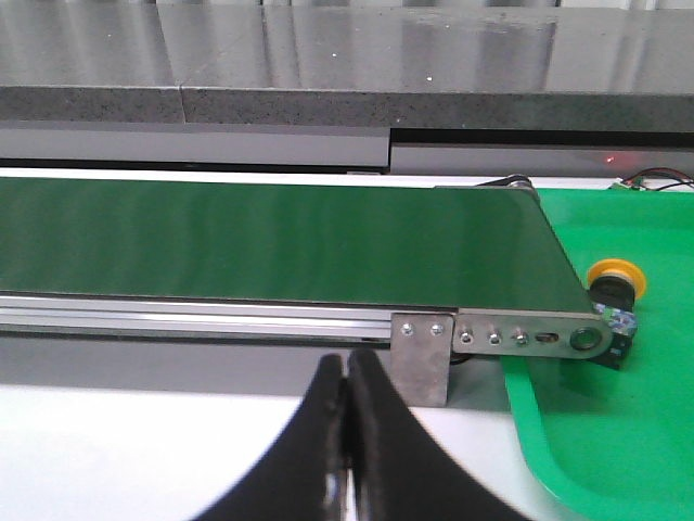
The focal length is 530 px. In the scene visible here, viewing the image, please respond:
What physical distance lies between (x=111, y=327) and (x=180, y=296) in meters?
0.05

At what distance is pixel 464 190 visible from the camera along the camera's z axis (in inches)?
16.19

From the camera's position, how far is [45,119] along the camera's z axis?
1.917ft

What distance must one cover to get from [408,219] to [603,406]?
16.6 cm

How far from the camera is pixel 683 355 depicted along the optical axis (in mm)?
355

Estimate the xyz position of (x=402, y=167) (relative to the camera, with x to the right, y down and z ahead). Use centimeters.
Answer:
(6.8, -9.2, 60.9)

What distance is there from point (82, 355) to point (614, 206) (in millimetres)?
454

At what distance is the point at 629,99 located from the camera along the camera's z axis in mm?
535

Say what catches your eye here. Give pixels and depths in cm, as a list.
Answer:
- conveyor belt (271, 244): 34.4 cm
- green tray (564, 444): 29.6 cm

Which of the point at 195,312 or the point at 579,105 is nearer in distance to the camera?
the point at 195,312

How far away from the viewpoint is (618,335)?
1.082ft

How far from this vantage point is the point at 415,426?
83 mm

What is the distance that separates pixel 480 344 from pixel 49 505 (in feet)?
0.77

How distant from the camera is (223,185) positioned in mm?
419

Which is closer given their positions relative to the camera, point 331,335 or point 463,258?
point 331,335

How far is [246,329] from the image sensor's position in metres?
0.30

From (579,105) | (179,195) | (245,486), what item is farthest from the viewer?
(579,105)

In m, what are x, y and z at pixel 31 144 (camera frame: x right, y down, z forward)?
(-0.353, -0.117, 0.610)
